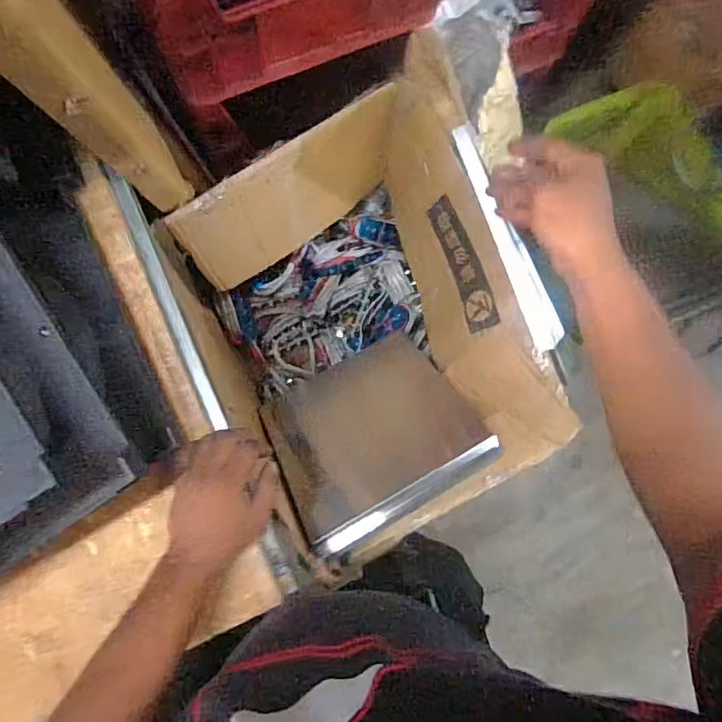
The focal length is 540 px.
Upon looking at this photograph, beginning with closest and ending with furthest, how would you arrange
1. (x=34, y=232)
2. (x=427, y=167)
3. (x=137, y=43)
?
1. (x=34, y=232)
2. (x=137, y=43)
3. (x=427, y=167)

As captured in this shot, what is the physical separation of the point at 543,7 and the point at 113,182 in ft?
3.171

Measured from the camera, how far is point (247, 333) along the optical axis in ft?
3.480

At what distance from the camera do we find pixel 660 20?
1.238 m

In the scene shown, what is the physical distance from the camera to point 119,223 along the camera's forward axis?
0.590 metres

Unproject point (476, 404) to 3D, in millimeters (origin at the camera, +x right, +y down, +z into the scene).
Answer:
(191, 71, 889)

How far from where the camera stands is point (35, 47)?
1.313 ft

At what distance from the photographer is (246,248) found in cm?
89.4

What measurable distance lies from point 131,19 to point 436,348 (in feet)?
2.227

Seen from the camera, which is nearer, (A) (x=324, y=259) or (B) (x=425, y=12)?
(B) (x=425, y=12)

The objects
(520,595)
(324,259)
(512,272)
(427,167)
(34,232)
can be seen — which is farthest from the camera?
(520,595)

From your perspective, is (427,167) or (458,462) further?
(427,167)

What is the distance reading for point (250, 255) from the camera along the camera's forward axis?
2.998ft

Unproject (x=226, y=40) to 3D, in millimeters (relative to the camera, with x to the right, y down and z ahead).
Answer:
(-169, -404, 679)

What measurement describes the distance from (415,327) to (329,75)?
0.455 metres

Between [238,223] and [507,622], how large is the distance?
1.092 m

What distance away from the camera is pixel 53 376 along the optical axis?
0.443 m

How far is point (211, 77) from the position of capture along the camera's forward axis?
74.1 centimetres

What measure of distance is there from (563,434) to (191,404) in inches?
21.36

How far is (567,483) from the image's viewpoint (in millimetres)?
1468

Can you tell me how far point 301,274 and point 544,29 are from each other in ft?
2.301

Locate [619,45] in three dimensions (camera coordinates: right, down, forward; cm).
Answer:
(63.7, -77.9, 132.9)

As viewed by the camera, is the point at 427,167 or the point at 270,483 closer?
the point at 270,483
